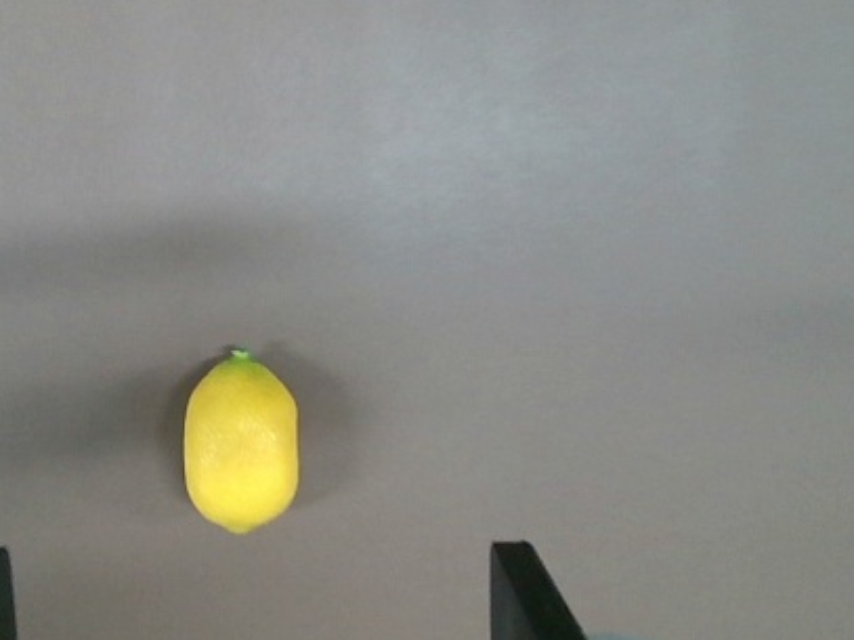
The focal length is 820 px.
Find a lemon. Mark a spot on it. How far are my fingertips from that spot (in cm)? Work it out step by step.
Where the fingertips would meet: pixel (253, 555), depth ~ 16.4 cm
Lemon: pixel (240, 412), depth ~ 39.8 cm
Forward = object depth - fingertip depth = 39.8 - 16.4 = 23.4 cm
Right of the fingertips ~ -2.2 cm
Down from the fingertips ~ 1.5 cm
Straight-line distance = sqrt(forward**2 + right**2 + down**2) = sqrt(23.4**2 + (-2.2)**2 + 1.5**2) = 23.6 cm
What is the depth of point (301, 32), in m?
0.432
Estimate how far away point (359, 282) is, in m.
0.445
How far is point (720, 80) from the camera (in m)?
0.434
